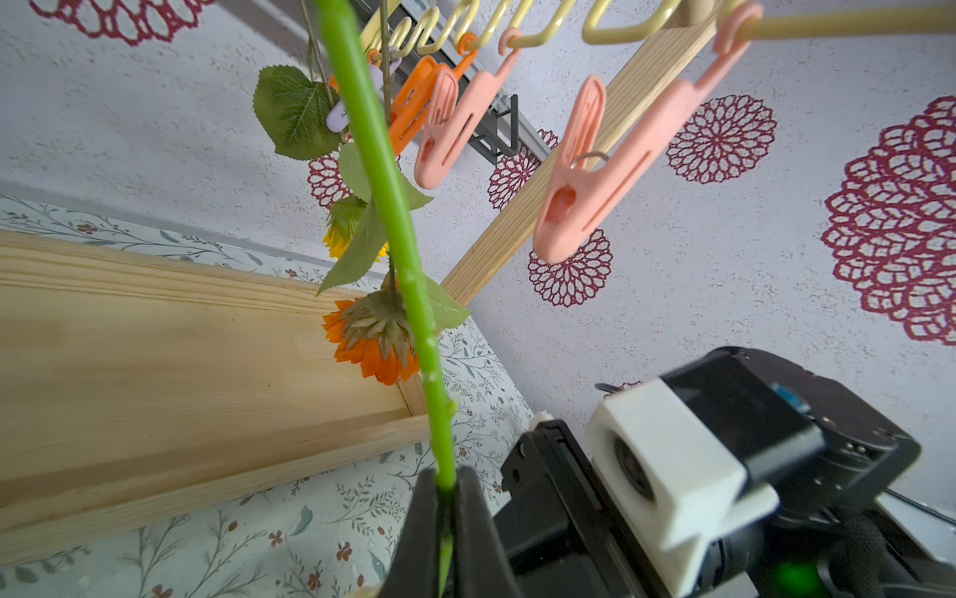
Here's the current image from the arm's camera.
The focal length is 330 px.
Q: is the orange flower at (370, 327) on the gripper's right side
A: no
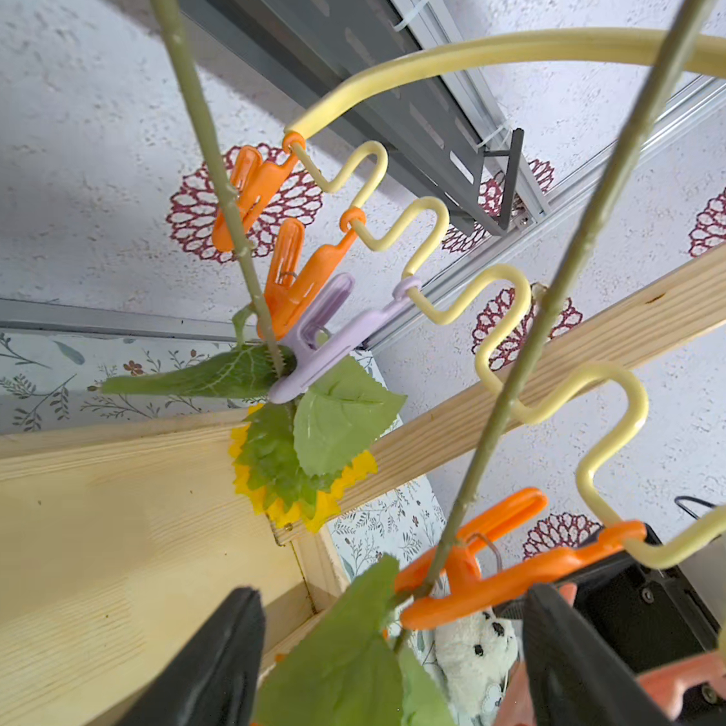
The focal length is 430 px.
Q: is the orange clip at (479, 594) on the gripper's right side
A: yes
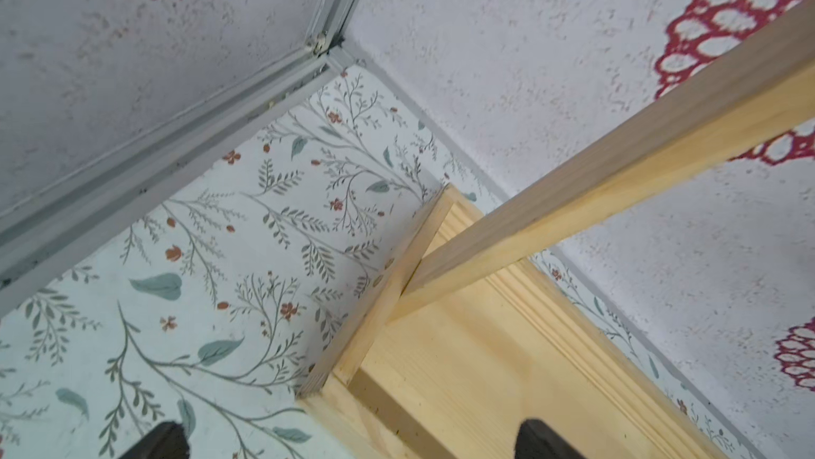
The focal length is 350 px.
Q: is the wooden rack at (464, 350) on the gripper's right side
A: yes
